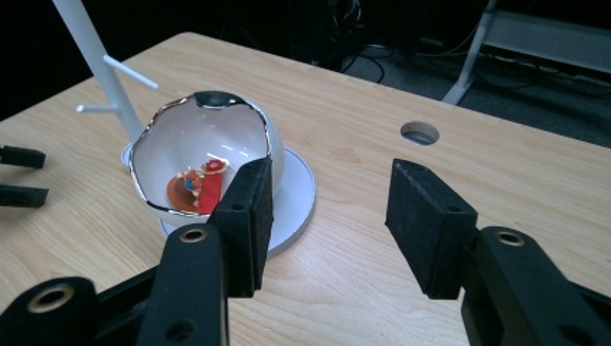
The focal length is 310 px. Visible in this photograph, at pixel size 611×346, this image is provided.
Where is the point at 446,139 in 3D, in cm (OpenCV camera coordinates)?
(18.2, -4.3, 40.3)

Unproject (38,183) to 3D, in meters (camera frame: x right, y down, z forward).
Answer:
(-0.324, 0.013, 0.377)

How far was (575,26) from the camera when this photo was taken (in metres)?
1.195

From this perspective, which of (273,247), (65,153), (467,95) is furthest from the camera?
(467,95)

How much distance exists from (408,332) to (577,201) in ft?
0.794

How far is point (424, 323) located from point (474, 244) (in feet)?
0.707

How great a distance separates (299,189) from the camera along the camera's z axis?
0.337m

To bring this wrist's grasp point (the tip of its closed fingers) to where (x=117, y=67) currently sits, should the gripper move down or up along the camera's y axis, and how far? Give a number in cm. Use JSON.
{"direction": "up", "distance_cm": 10.9}

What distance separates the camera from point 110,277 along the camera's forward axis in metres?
0.291

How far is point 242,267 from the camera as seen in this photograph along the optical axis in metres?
0.077

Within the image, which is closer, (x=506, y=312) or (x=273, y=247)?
(x=506, y=312)

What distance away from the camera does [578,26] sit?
1192 millimetres

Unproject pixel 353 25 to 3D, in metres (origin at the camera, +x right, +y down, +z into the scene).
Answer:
(0.273, -0.825, 1.747)

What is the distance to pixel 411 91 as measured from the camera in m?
1.586

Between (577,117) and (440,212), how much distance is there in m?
1.848

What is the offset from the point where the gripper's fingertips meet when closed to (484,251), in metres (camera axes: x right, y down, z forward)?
(0.030, 0.010, -0.046)

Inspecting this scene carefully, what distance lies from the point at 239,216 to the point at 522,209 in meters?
0.350

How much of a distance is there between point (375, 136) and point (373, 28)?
1.592m

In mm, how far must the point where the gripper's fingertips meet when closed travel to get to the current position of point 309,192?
223

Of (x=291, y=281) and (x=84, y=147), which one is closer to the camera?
(x=291, y=281)

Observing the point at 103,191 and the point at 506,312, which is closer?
the point at 506,312

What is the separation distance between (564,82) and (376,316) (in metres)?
1.969

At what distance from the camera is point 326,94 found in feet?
1.583

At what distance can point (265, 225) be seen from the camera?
0.092 meters

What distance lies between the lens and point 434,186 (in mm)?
86

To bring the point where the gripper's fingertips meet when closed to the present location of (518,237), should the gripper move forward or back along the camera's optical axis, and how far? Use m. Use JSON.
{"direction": "back", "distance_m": 0.044}

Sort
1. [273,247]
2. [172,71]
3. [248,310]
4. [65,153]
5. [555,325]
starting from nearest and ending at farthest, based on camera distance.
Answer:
1. [555,325]
2. [248,310]
3. [273,247]
4. [65,153]
5. [172,71]
